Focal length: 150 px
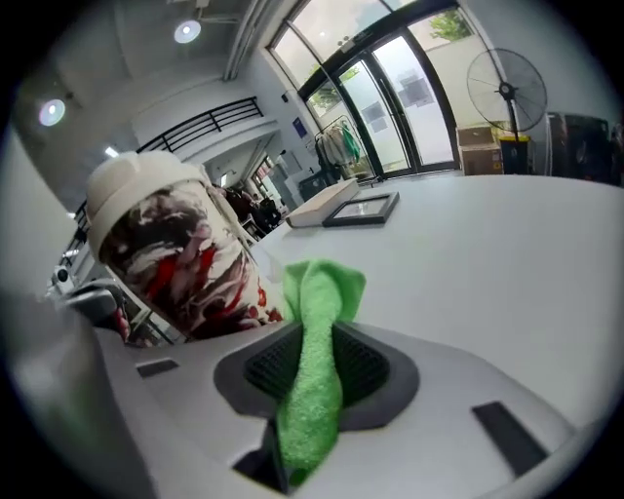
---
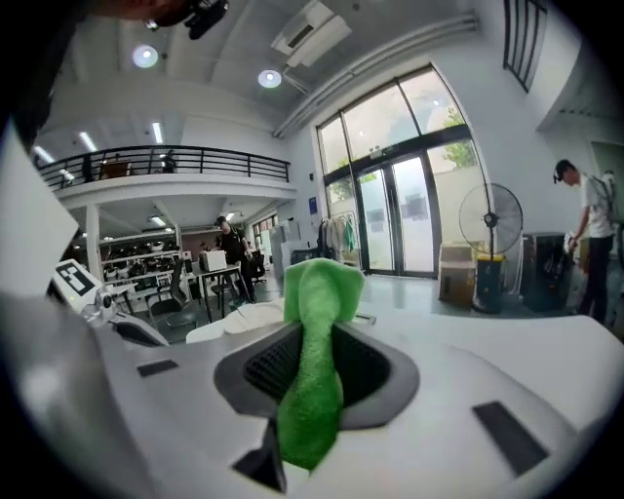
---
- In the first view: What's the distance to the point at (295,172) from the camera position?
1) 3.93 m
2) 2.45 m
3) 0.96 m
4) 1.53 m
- 1
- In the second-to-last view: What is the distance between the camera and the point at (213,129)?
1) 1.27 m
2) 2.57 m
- 2
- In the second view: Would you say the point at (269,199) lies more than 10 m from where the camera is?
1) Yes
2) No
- 2
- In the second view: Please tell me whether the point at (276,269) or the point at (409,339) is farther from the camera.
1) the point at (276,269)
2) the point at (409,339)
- 1
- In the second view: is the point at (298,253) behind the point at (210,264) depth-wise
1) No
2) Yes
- 2
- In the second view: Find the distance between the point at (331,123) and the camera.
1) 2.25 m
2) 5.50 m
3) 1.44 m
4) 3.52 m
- 4
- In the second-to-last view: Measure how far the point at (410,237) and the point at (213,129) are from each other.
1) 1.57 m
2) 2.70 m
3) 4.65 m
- 3
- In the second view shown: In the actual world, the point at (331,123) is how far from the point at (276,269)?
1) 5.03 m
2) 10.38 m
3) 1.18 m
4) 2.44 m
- 1
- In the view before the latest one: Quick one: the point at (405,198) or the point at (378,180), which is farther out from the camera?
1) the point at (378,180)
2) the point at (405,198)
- 1
